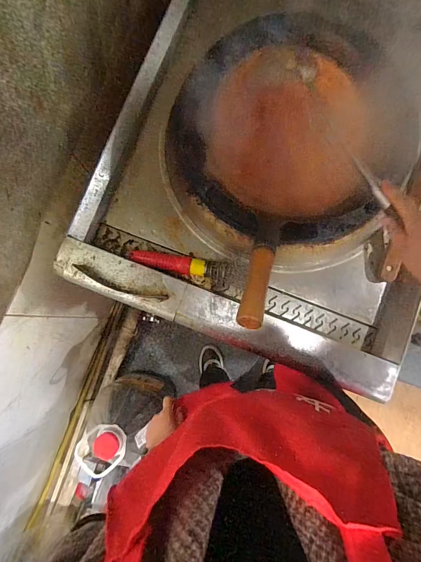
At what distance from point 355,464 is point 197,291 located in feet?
1.403

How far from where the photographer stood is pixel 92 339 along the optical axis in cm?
133.1

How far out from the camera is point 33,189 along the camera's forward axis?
0.685 m

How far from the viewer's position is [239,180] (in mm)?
606

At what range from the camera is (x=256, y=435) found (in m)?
0.268

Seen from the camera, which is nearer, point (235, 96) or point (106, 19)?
point (235, 96)

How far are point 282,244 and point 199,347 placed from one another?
2.983 ft

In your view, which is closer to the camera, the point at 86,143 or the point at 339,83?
the point at 339,83

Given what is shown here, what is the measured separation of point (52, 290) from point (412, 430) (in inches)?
59.63

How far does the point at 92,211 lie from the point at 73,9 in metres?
0.374

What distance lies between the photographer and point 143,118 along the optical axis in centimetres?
72.2

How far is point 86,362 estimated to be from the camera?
1.384 metres

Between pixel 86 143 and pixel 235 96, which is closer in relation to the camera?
pixel 235 96

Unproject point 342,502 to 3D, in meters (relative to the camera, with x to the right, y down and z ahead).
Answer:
(0.089, 0.148, 0.219)

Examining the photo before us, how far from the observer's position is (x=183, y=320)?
644mm

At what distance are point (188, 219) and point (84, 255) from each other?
225 mm

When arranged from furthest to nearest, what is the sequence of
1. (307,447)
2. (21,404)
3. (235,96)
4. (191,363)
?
(191,363), (21,404), (235,96), (307,447)

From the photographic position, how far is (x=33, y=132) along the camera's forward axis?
2.042 feet

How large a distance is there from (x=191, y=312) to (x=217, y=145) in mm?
320

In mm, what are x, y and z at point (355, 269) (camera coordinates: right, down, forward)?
(303, -24, 683)

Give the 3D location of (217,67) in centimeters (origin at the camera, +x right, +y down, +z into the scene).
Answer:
(1.2, -38.7, 59.4)

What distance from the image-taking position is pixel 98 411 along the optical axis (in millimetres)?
1160

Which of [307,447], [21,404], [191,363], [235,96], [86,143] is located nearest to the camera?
[307,447]
